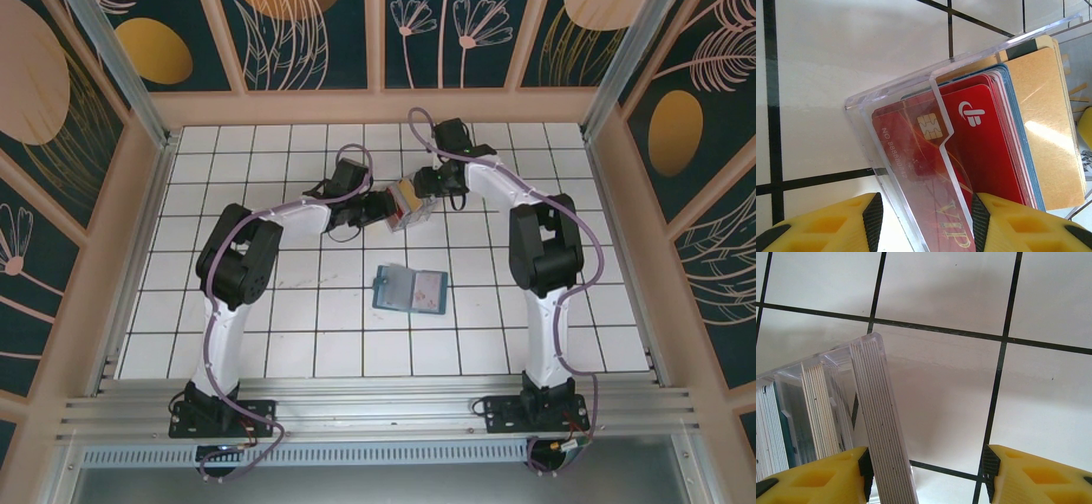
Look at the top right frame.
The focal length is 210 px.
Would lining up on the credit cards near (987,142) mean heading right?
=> Yes
